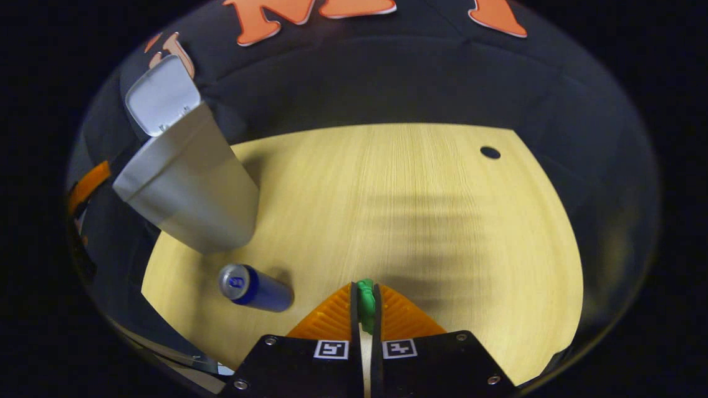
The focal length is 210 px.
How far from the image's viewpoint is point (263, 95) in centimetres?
41.8

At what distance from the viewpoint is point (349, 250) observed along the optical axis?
0.935 ft

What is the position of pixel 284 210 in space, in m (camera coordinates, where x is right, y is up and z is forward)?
(-0.126, -0.022, 0.359)

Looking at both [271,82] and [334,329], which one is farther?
[271,82]

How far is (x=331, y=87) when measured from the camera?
1.324 feet

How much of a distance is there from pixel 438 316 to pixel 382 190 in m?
0.237

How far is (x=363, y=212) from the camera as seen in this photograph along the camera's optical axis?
322 millimetres

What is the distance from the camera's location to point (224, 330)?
22.3cm

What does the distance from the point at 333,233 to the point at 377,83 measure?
362 millimetres

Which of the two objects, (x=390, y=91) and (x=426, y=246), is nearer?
(x=426, y=246)

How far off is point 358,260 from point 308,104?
0.422 metres

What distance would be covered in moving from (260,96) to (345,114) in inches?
8.96

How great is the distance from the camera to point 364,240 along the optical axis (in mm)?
291

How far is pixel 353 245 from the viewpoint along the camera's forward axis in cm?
28.8

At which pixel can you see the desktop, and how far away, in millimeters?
(432,212), 298 millimeters

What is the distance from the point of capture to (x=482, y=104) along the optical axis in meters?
0.355

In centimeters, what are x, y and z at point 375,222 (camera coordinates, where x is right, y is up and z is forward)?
(3.3, -3.9, 30.7)

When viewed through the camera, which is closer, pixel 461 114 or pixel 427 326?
pixel 427 326
